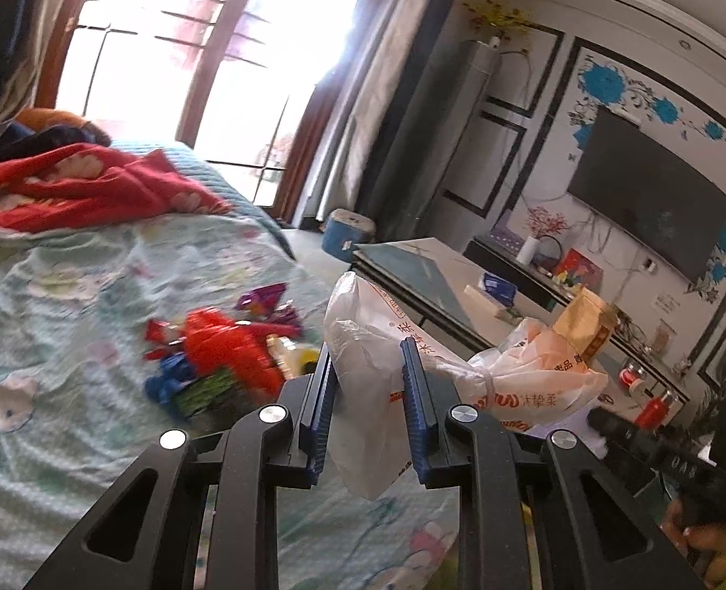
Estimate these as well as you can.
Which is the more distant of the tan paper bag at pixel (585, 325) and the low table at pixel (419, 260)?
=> low table
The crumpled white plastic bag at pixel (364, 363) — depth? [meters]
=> 0.11
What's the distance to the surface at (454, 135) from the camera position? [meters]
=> 2.14
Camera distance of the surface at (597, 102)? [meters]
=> 1.68
